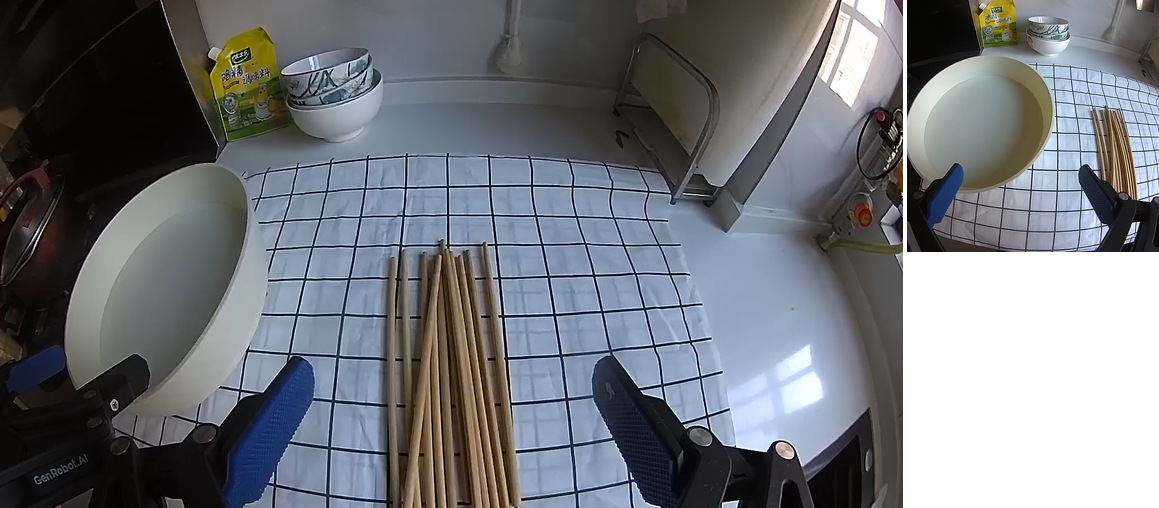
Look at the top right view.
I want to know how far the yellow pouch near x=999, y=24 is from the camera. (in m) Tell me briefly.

The depth of the yellow pouch near x=999, y=24 is 0.382 meters.

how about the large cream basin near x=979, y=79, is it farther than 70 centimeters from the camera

no

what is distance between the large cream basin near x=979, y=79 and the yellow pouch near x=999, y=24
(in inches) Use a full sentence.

The segment joining the large cream basin near x=979, y=79 and the yellow pouch near x=999, y=24 has a length of 9.2 inches.

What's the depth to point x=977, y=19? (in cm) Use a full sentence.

From the viewpoint of this photo, point x=977, y=19 is 34.1 centimeters away.

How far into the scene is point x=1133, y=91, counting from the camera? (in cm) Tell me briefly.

The depth of point x=1133, y=91 is 35.7 centimeters.

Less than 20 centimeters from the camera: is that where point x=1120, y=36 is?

no

